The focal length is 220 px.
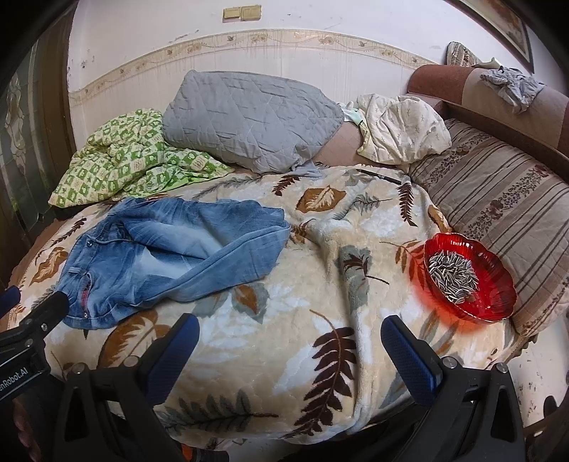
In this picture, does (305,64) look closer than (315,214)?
No

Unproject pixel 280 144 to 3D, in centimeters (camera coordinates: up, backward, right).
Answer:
(29.5, -55.6, -2.1)

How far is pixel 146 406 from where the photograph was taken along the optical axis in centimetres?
4.3

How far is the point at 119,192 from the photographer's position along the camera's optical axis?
52.8cm

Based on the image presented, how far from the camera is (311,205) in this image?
0.481 metres

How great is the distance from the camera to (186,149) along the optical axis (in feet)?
1.987

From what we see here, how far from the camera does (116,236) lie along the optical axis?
12.85 inches

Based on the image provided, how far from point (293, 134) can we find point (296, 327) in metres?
0.526

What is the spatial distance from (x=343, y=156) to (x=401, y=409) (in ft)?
2.453

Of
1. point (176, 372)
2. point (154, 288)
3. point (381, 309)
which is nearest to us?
point (176, 372)

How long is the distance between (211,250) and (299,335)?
19.0 centimetres

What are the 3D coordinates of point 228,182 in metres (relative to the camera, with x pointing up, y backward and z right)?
(0.191, -0.579, -0.169)

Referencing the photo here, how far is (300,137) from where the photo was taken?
1.883 feet

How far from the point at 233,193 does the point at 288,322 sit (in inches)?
14.94

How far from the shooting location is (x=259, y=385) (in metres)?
0.204

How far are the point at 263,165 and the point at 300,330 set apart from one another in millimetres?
473

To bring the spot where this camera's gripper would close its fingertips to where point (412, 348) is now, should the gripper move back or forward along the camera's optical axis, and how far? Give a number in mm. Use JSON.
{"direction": "back", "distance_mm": 53}

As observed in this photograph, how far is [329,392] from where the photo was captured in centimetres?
20.0

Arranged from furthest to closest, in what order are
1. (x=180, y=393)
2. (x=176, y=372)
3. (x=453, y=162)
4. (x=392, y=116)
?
(x=392, y=116), (x=453, y=162), (x=180, y=393), (x=176, y=372)

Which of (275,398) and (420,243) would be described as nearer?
(275,398)

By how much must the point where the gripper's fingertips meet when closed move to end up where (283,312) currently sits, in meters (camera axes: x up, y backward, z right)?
(-0.043, -0.142, -0.006)

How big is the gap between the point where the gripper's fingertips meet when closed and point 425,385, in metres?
0.088

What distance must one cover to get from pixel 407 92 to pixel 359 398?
1244 mm

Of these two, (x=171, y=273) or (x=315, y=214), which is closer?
(x=171, y=273)

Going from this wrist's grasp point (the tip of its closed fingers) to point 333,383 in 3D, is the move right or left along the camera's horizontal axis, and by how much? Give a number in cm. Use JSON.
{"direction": "right", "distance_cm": 4.9}

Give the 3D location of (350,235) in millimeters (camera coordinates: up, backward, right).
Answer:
(22, -321, 95)

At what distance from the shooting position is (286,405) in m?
0.192
